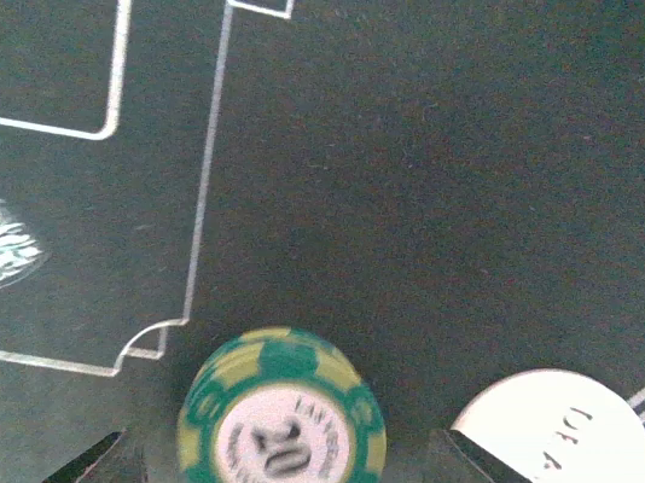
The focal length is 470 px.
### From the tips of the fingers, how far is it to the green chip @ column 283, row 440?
0.8 cm

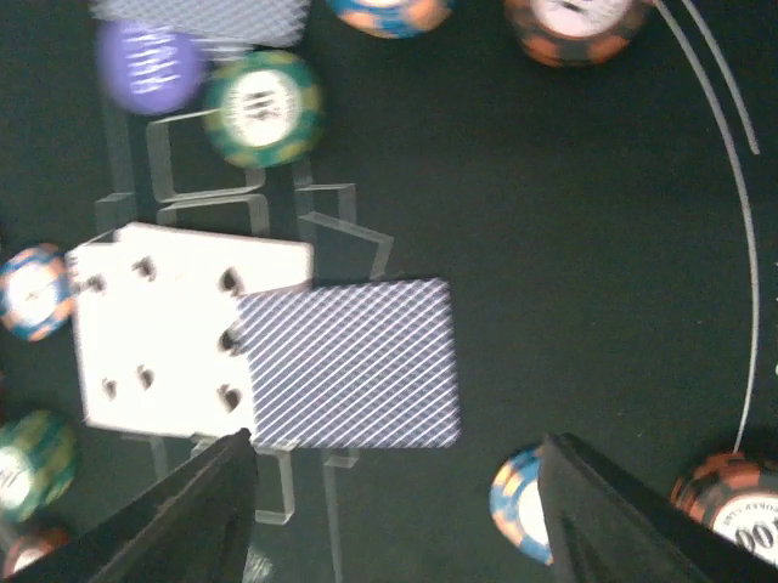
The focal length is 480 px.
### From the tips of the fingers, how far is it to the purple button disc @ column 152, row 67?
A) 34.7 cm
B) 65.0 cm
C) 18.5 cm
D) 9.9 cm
C)

